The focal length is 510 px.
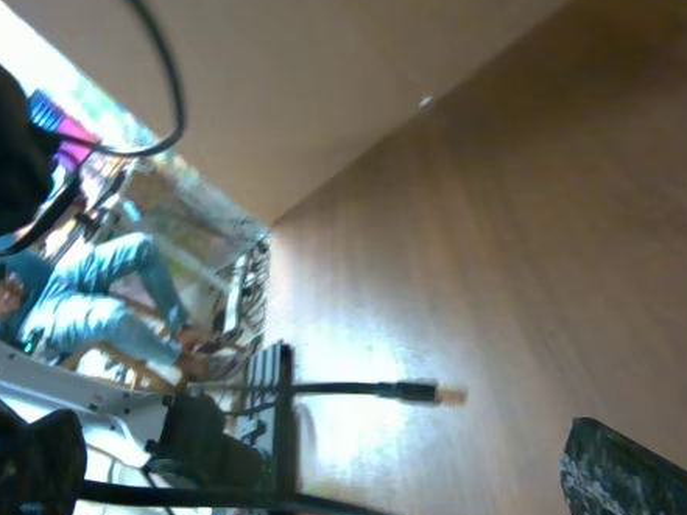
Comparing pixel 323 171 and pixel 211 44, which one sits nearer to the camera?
pixel 211 44

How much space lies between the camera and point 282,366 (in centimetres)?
69.7

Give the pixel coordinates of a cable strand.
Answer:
[304,509]

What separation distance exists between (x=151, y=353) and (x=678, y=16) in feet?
6.110

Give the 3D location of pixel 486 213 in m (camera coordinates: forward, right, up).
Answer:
(0.629, 0.176, 0.054)

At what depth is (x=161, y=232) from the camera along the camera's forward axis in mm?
2352

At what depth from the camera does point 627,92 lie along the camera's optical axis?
594 mm

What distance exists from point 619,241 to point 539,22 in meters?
0.463

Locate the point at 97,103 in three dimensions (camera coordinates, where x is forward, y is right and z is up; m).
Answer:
(2.285, -1.135, 0.710)

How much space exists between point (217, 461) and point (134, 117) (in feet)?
1.987

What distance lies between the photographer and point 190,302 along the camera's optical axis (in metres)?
2.586

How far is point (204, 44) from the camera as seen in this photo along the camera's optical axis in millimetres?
782

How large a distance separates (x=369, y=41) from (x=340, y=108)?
120 mm

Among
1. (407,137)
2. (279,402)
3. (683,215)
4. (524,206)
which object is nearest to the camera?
(683,215)

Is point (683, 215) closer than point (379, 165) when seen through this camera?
Yes

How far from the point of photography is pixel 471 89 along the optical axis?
0.828 metres

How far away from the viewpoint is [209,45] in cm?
78.4

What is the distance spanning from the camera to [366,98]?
85.4 cm
